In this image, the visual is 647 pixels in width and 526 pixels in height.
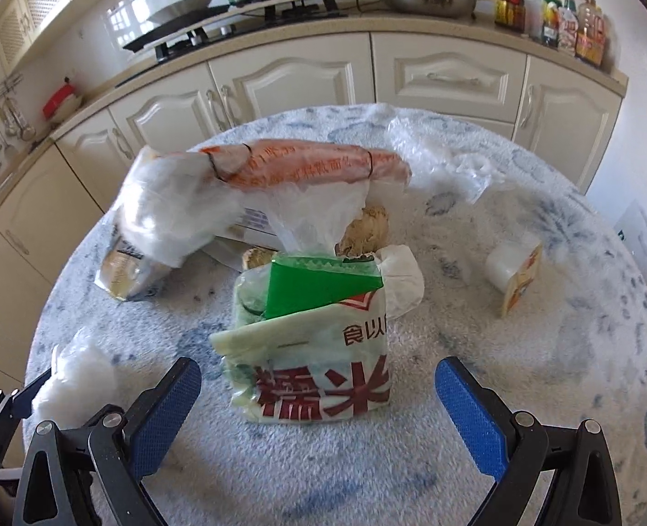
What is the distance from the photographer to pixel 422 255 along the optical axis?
16.0 cm

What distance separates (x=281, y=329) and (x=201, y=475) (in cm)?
9.1

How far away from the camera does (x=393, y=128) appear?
20.3cm

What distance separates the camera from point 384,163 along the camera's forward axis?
0.511 ft

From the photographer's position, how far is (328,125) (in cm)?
27.0

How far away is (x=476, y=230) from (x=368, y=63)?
578mm

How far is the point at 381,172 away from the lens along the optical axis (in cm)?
15.7

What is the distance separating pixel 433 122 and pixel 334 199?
20.4cm

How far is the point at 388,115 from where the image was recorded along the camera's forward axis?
0.269m

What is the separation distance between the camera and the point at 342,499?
0.090 metres

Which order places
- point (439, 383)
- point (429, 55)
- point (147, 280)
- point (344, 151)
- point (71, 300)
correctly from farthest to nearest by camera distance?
point (429, 55), point (71, 300), point (147, 280), point (344, 151), point (439, 383)

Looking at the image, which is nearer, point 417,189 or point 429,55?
point 417,189

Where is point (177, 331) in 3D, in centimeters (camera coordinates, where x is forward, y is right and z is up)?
(15.1, -8.7, -4.1)

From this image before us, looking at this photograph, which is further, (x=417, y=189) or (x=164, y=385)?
(x=417, y=189)

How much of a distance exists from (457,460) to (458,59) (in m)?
0.736

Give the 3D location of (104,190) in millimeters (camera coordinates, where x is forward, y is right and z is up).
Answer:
(914, -925, 323)

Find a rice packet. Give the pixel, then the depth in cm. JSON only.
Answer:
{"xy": [318, 362], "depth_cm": 10.1}

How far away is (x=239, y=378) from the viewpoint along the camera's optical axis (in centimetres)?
11.0
